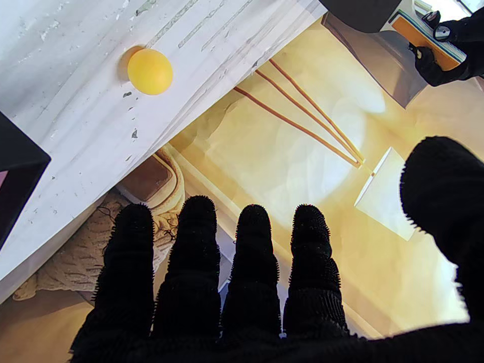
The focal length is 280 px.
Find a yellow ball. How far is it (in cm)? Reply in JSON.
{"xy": [150, 72], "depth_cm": 24.2}
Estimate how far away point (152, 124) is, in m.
0.397
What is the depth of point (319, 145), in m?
0.698
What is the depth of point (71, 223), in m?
0.474
